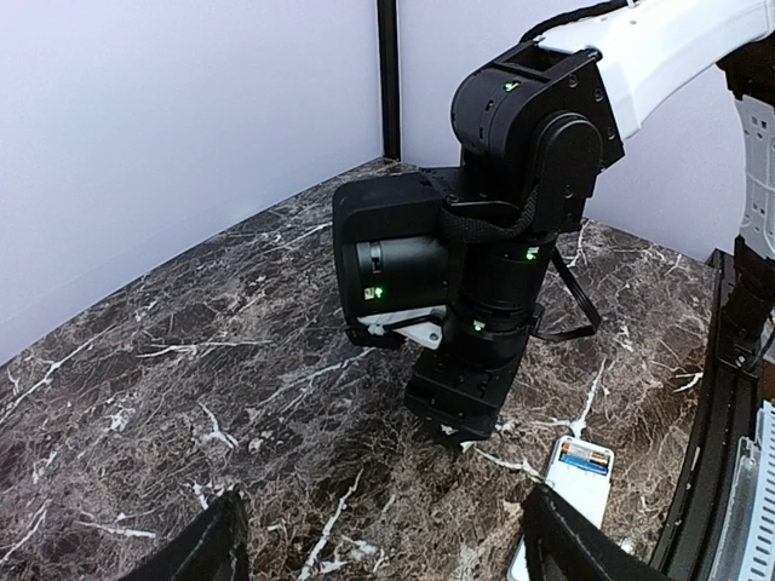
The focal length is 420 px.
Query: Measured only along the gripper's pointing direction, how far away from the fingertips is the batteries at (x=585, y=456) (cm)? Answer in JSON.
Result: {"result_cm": 15.4}
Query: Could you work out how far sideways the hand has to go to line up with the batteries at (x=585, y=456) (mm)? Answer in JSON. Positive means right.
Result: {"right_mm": 169}
